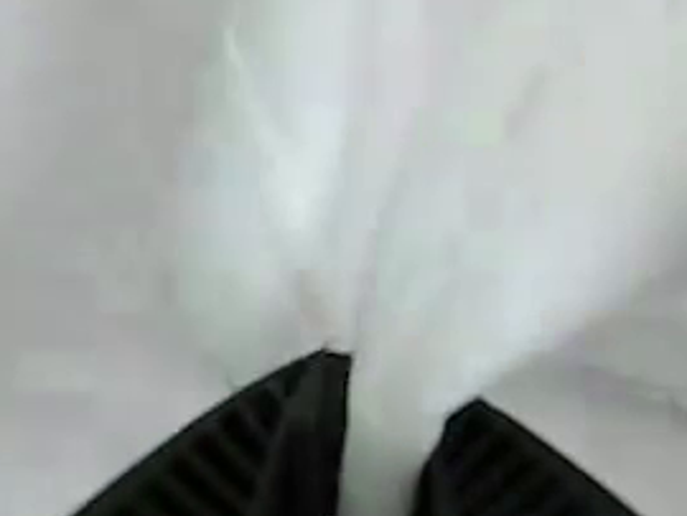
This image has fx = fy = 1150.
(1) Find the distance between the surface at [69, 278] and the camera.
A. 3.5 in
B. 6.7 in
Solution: B. 6.7 in
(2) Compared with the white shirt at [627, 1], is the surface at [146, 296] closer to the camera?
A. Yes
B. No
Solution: B. No
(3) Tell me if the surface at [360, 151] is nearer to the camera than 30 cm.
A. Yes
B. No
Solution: A. Yes
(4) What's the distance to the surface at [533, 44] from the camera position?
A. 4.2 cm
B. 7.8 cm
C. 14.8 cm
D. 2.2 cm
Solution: C. 14.8 cm
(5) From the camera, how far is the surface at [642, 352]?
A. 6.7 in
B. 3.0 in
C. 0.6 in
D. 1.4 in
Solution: A. 6.7 in
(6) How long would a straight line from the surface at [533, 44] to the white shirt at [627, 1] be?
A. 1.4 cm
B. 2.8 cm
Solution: A. 1.4 cm
